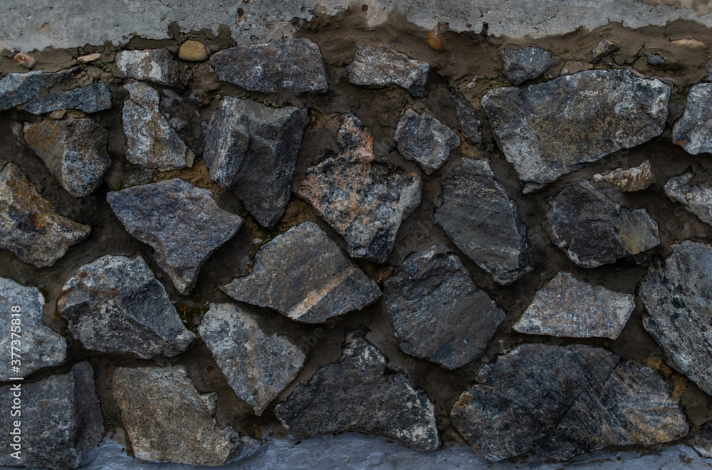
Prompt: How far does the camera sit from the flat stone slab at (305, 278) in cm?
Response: 104 cm

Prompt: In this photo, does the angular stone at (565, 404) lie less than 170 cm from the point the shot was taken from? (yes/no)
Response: yes

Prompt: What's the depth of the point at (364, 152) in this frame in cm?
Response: 102 cm

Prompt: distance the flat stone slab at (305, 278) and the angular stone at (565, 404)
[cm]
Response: 45 cm

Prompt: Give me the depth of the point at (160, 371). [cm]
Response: 108 cm

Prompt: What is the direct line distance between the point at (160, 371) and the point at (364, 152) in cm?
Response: 49 cm

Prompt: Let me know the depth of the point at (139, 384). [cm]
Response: 109 cm

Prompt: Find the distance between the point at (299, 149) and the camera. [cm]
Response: 103 cm

